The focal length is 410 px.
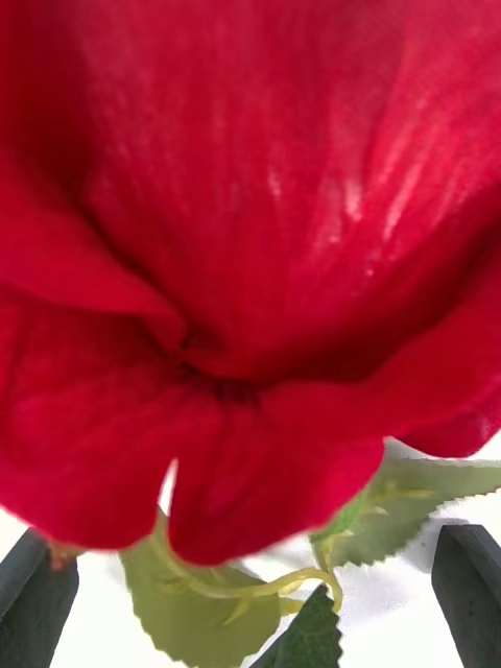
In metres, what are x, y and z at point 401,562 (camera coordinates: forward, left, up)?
(0.092, -0.035, -0.051)

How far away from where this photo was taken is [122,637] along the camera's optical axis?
0.389 ft

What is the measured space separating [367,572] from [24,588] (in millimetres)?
72

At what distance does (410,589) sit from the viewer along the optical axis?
93 millimetres

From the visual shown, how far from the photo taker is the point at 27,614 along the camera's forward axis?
0.078m

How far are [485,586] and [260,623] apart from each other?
0.167 ft

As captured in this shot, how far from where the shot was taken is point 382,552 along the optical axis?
0.300 ft

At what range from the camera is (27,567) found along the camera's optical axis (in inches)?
3.12

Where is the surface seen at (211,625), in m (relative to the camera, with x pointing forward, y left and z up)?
(0.097, 0.008, -0.069)

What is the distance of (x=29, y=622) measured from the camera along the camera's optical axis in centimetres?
7.9

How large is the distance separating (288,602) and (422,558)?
0.033 meters

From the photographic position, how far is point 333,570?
0.308ft

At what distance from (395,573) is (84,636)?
94 millimetres

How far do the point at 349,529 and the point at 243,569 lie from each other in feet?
0.087

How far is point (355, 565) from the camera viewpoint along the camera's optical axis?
93 mm

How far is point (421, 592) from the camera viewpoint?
0.094 m

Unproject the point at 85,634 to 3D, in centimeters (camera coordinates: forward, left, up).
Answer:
(12.0, 4.7, -8.8)

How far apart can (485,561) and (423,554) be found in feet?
0.040
